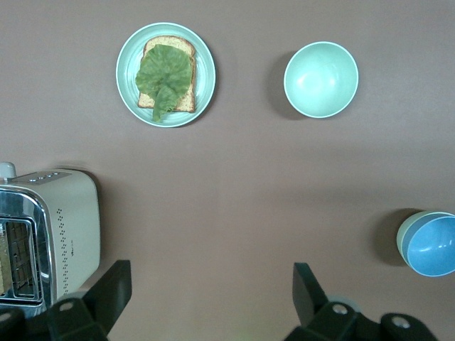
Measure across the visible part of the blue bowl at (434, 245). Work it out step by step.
True size ≈ 13.0 cm
Edges: (425, 211), (425, 275)
Size in pixels = 275 - 211 = 64 px
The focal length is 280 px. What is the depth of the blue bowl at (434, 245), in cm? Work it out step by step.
Distance = focal length * true size / size in pixels = 280 * 13.0 / 64 = 56.9 cm
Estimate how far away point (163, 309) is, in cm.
66.9
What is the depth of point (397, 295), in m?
0.631
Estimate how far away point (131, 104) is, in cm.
56.1
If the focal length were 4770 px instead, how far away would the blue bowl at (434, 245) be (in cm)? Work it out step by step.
Distance = focal length * true size / size in pixels = 4770 * 13.0 / 64 = 968.9 cm
